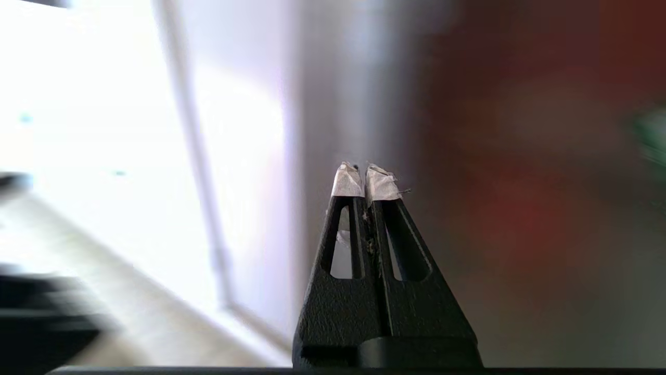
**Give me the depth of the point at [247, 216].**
100.1 cm.

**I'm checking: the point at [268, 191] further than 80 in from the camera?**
No.

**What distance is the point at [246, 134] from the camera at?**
83.8 cm.

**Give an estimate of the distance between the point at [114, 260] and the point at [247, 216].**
129.6 cm.

